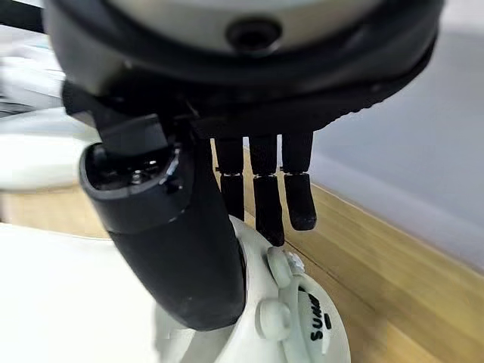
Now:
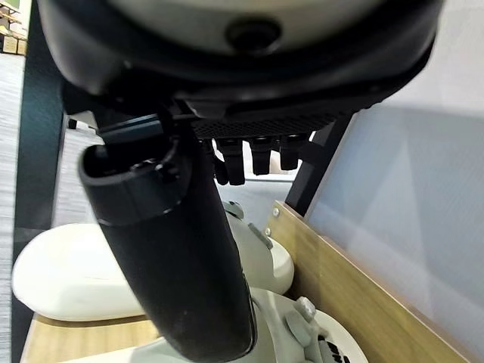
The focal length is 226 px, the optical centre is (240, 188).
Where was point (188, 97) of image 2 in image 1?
on the gripper
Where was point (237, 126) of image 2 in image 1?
on the gripper
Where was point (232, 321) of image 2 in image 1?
on the gripper
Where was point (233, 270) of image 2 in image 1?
on the gripper
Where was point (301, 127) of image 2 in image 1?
on the gripper
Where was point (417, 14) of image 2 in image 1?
on the gripper
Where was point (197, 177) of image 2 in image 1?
on the gripper
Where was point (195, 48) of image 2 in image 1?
on the gripper
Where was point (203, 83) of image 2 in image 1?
on the gripper
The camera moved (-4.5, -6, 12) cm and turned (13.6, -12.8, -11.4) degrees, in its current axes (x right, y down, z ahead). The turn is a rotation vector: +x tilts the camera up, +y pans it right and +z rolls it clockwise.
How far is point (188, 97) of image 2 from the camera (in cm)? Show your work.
Match in image 1: it moves with the camera, so can't triangulate
Depth by eye ≈ 5.3 cm
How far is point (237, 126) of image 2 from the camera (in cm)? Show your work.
Match in image 1: it moves with the camera, so can't triangulate
Depth by eye ≈ 7.3 cm
